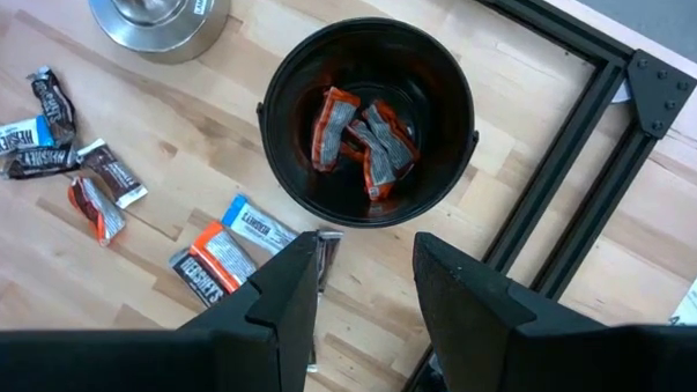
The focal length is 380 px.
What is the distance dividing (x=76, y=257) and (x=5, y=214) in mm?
92

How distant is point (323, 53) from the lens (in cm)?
28.4

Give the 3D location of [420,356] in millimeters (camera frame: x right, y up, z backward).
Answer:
(73, -164, -387)

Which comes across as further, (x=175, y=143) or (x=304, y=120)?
(x=175, y=143)

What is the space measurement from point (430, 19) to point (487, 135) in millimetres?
127

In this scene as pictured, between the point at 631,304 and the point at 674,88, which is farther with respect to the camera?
the point at 631,304

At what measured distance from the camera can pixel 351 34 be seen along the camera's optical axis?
0.869ft

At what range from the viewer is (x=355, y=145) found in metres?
0.355

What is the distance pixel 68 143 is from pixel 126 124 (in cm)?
6.1

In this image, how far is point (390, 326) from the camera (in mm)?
386

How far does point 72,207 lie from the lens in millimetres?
392

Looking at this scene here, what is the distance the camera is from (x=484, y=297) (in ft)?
0.227

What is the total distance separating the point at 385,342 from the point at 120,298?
0.284 meters

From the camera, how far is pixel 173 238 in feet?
1.277

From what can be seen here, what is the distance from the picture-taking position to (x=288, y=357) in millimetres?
69

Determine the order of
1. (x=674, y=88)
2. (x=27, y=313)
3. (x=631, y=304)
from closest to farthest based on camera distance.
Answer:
(x=674, y=88)
(x=631, y=304)
(x=27, y=313)

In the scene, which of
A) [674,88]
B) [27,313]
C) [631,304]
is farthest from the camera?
[27,313]

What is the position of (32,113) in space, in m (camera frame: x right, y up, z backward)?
(-0.335, 0.087, -0.386)

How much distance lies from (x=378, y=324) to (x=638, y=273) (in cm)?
26.0

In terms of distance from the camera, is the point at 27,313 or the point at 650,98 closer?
the point at 650,98

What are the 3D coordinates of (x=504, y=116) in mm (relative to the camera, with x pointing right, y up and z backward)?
(152, 78, -368)

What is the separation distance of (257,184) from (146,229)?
12.9 centimetres

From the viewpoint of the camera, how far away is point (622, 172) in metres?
0.352
